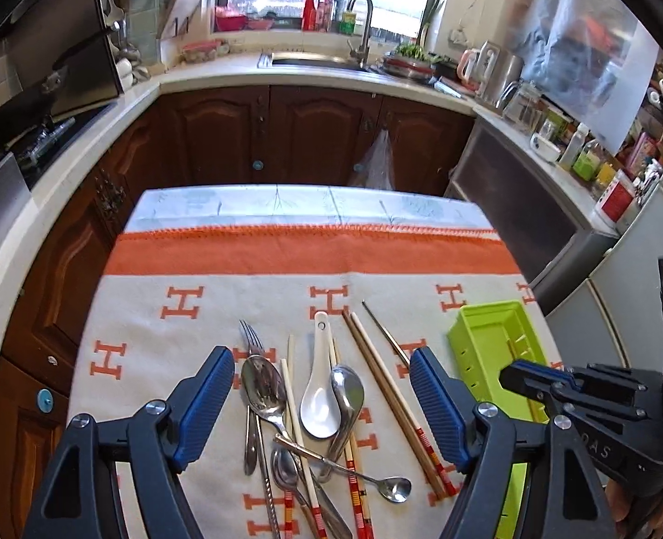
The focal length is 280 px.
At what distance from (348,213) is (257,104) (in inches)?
22.64

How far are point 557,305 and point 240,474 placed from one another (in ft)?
2.900

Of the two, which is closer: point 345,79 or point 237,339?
point 237,339

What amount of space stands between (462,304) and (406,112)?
771 millimetres

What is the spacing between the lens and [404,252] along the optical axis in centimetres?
40.6

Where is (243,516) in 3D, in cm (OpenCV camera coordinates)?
(-7.5, 21.7, 17.0)

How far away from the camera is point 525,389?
139 mm

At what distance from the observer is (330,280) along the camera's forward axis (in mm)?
351

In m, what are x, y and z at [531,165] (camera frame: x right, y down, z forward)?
(0.581, -0.303, 0.633)

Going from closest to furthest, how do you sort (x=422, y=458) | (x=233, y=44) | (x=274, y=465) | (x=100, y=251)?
(x=274, y=465), (x=422, y=458), (x=100, y=251), (x=233, y=44)

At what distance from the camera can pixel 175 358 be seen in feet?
0.833

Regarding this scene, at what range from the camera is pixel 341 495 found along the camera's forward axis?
198 mm

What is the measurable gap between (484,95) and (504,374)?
3.813 feet

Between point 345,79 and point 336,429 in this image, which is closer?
point 336,429

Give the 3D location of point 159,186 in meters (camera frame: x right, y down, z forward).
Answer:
(-0.550, -0.273, 0.768)

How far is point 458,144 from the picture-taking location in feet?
3.189

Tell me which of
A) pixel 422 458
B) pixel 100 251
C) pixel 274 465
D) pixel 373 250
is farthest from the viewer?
pixel 100 251

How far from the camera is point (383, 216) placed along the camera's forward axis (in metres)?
0.460

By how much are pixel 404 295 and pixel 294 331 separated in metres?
0.150

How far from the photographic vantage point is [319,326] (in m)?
0.308

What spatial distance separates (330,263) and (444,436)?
30.3cm

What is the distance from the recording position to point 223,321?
0.292m

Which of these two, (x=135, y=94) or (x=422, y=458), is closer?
(x=422, y=458)
